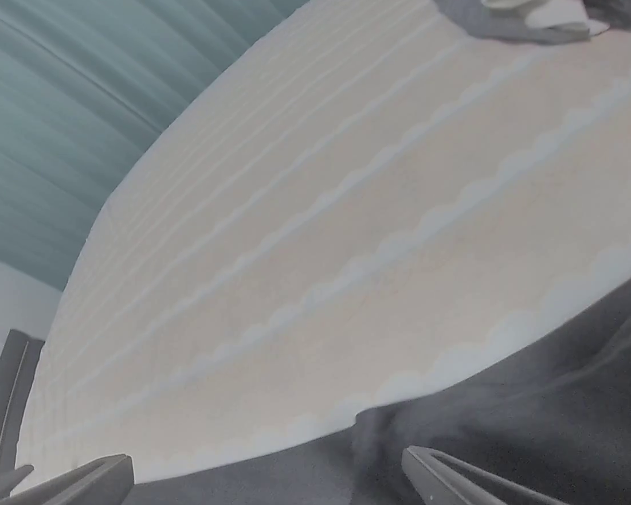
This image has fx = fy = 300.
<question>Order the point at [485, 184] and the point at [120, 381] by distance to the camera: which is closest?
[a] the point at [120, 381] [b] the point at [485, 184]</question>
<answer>b</answer>
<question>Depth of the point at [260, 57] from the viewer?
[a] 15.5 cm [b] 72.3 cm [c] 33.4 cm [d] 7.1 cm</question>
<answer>b</answer>
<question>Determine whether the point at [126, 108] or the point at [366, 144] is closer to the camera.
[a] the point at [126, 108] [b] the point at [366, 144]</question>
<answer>b</answer>
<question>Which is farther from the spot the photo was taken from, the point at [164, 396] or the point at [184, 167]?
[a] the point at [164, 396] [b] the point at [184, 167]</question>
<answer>b</answer>
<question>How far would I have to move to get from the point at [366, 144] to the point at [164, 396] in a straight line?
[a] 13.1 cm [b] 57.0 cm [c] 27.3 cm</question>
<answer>c</answer>
